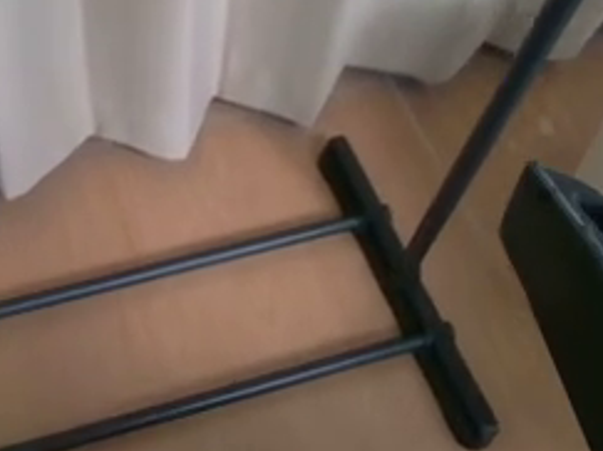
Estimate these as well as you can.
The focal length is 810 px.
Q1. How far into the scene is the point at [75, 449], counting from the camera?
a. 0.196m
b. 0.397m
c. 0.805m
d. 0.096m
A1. c. 0.805m

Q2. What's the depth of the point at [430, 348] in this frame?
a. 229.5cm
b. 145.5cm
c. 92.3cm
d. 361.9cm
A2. c. 92.3cm

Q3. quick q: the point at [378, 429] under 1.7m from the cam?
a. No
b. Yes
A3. b. Yes

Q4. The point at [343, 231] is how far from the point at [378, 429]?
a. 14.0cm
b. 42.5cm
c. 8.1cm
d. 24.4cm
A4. d. 24.4cm

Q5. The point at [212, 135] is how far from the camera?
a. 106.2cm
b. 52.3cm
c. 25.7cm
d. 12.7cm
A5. a. 106.2cm

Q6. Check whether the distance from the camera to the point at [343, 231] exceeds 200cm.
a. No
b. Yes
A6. a. No

